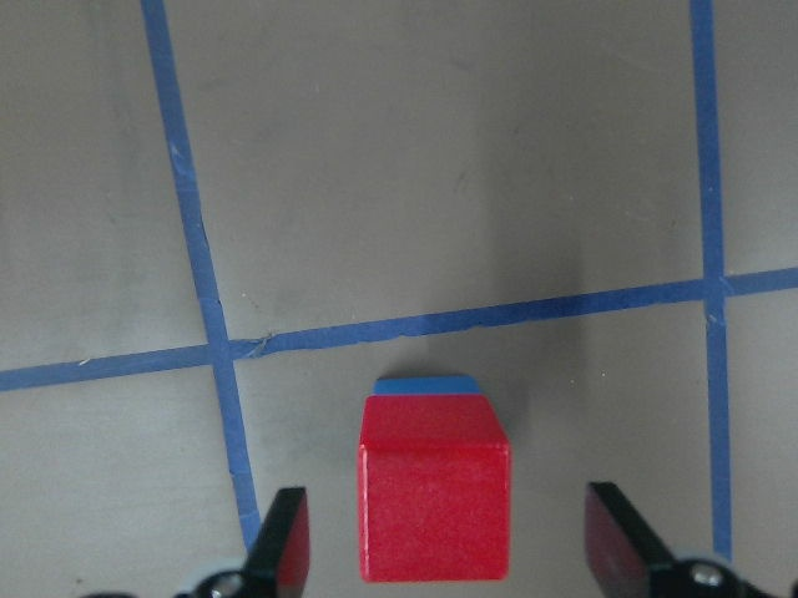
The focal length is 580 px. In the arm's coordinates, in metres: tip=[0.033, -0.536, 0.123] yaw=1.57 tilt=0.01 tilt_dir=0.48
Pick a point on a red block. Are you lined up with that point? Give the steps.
Red block: pixel (433, 460)
Spot straight below the gripper: (439, 475)
Offset right in the picture ≈ -0.002 m
Offset up in the picture ≈ 0.005 m
Picture right, in the arm's axes = (cos(yaw), sin(yaw)) = (cos(1.57), sin(1.57)) = (0.001, 1.000)
Picture up, in the arm's axes = (-sin(yaw), cos(yaw)) = (-1.000, 0.001)
Move = offset right × picture right + offset up × picture up = -0.002 × (0.001, 1.000) + 0.005 × (-1.000, 0.001) = (-0.005, -0.002) m
New position = tip + move = (0.033, -0.536) + (-0.005, -0.002) = (0.028, -0.538) m
Distance to move = √((-0.005)² + (-0.002)²) = 0.005 m
Lined up (within 0.02 m)? 0.005 < 0.02, so yes
